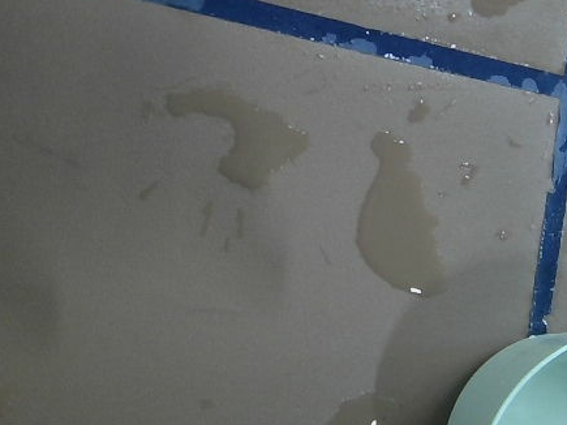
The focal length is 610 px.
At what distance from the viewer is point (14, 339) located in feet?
0.702

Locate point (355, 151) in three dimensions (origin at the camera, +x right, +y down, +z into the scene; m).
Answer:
(0.028, -0.024, 0.238)

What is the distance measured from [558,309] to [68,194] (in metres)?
0.206

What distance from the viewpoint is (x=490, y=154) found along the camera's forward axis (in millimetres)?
250

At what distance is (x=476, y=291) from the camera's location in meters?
0.250

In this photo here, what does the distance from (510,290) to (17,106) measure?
203 millimetres

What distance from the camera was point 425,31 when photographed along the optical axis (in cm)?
24.3

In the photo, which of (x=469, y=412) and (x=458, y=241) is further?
(x=458, y=241)

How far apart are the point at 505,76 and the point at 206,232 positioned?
0.459ft

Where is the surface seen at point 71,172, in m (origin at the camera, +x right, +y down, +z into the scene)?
(-0.073, -0.014, 0.216)

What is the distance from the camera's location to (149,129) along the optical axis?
0.221 meters

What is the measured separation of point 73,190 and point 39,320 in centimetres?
4.6

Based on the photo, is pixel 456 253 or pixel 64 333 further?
pixel 456 253

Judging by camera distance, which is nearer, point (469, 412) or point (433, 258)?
point (469, 412)

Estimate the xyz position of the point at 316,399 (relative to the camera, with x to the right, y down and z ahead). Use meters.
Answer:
(0.013, 0.073, 0.237)

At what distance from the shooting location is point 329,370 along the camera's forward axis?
9.35 inches

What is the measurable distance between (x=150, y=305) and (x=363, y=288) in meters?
0.081

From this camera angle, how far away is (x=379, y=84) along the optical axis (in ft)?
0.785

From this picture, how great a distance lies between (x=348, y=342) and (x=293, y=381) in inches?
1.03

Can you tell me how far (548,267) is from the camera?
257mm

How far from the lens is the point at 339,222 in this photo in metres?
0.237
